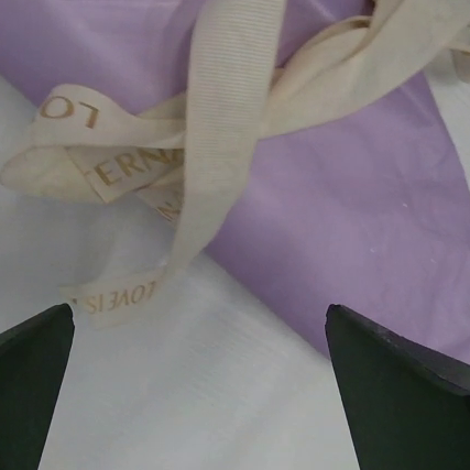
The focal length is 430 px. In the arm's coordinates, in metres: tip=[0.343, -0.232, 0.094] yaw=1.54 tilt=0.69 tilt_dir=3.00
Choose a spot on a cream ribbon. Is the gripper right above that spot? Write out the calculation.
Cream ribbon: at (220, 107)
Going straight down, the gripper lands at: (186, 270)
Offset right in the picture ≈ 0.007 m
Offset up in the picture ≈ 0.067 m
Picture right, in the arm's axes = (cos(yaw), sin(yaw)) = (cos(1.54), sin(1.54)) = (0.031, 1.000)
Picture up, in the arm's axes = (-sin(yaw), cos(yaw)) = (-1.000, 0.031)
Move = offset right × picture right + offset up × picture up = 0.007 × (0.031, 1.000) + 0.067 × (-1.000, 0.031) = (-0.067, 0.009) m
Target = tip + move = (0.343, -0.232) + (-0.067, 0.009) = (0.276, -0.223) m
Distance to move = √((-0.067)² + 0.009²) = 0.068 m
Lined up (within 0.02 m)? 0.068 ≥ 0.02, so no
